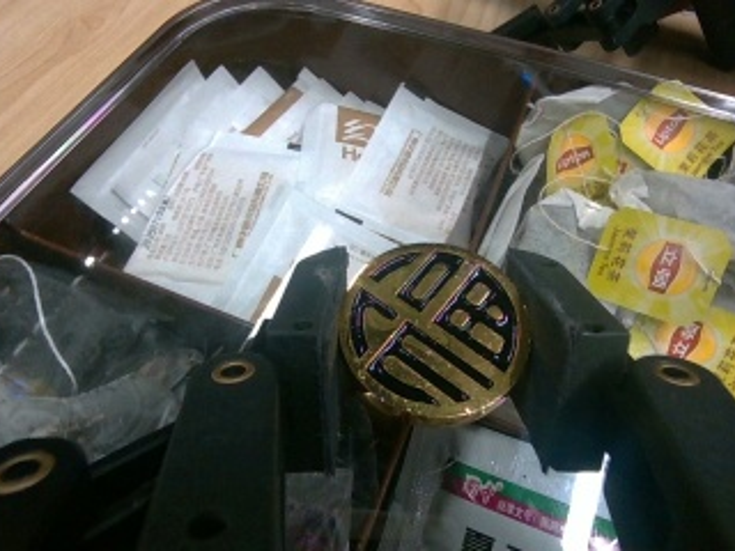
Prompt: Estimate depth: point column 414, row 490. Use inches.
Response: About 4.6 in.

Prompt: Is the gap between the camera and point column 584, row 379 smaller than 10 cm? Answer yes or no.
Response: yes

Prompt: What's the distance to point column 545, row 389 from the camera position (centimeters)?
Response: I'd say 8.0 cm.

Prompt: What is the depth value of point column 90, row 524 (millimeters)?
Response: I'd say 61 mm.

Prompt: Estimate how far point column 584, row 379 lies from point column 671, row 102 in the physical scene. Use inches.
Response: Straight line: 5.2 in.

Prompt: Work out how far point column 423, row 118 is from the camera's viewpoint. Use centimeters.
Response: Maybe 19.6 cm.

